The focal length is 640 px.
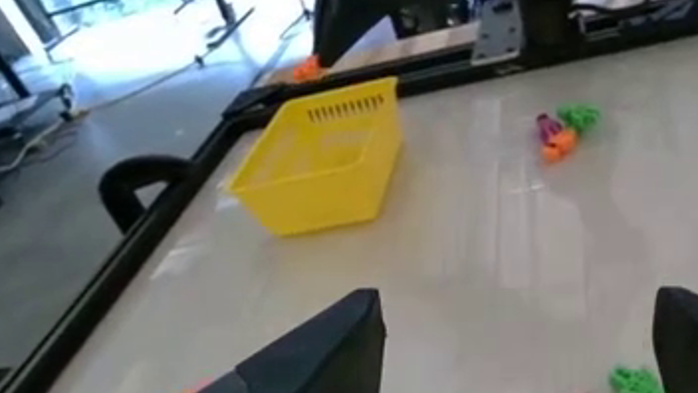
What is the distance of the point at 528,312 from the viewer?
37.3 centimetres

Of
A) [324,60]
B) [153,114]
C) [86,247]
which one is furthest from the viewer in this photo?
[153,114]

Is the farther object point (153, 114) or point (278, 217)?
point (153, 114)

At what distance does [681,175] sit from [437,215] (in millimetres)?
183

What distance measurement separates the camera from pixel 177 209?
2.160 ft

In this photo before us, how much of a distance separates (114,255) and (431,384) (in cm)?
35.2

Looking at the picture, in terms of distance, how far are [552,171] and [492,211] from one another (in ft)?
0.201

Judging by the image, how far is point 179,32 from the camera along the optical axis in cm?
427.8

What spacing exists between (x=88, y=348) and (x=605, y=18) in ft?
1.869

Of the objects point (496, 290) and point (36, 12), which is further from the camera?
point (36, 12)

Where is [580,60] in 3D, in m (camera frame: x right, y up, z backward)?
(0.238, 0.140, -0.636)

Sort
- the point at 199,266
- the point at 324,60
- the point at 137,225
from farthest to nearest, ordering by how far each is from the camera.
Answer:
the point at 137,225 > the point at 199,266 > the point at 324,60

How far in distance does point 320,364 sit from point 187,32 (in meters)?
4.420

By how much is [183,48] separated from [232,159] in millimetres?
3622

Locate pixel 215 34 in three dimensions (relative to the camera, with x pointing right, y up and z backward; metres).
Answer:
(-0.785, 0.976, -4.091)

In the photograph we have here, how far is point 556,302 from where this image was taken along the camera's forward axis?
14.58 inches

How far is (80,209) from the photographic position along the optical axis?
9.421ft

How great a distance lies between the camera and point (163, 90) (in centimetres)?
393.2

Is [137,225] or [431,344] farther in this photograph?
[137,225]

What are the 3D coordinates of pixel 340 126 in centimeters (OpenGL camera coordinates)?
(-0.6, 6.8, -63.3)

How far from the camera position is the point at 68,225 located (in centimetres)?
277.0

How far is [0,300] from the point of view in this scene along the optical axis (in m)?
2.410

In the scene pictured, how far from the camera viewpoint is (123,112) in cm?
381.5
